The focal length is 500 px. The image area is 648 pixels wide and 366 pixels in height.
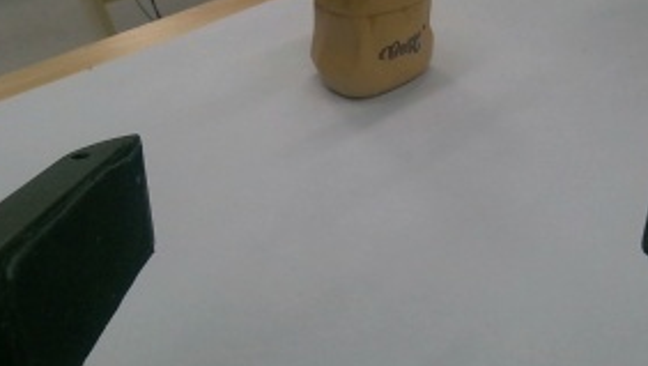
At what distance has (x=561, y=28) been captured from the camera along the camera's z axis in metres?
0.369

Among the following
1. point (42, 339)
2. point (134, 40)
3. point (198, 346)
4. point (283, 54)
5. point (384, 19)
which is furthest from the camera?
point (134, 40)

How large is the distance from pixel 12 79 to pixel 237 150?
0.293 meters

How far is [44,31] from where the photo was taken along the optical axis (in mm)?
2284

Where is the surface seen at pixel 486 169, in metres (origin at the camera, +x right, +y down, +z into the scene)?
(0.089, -0.008, 0.270)

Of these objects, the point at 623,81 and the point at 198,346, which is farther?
the point at 623,81

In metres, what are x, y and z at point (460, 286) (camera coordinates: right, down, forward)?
(0.060, 0.045, 0.220)

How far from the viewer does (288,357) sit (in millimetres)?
207

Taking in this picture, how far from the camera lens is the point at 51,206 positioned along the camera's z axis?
6.9cm

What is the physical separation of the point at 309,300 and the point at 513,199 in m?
0.115

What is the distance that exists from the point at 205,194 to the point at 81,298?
0.214 m

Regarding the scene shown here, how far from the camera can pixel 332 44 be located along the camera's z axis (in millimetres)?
315

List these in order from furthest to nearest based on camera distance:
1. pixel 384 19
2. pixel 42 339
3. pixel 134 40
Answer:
pixel 134 40 > pixel 384 19 > pixel 42 339

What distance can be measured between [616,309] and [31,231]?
0.213 metres

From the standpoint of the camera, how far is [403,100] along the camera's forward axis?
327mm

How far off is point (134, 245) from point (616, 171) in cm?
25.2

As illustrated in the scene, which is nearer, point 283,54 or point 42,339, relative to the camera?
point 42,339

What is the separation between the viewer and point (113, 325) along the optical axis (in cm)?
22.9

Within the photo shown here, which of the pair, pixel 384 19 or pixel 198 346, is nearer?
pixel 198 346

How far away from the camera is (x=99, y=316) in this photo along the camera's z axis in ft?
0.257

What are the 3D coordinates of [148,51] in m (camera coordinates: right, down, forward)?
(-0.150, -0.112, 0.425)

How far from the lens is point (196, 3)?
1.584m

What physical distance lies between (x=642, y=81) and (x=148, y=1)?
150.2 cm
